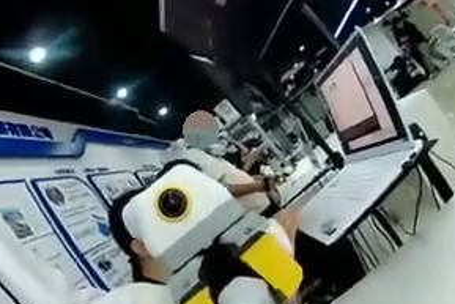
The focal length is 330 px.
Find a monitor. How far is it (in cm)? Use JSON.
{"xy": [355, 92], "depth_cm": 69.1}
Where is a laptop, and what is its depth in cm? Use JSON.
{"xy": [375, 142], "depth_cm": 69.4}
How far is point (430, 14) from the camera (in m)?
4.524
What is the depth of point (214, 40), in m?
0.908
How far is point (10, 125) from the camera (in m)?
2.163
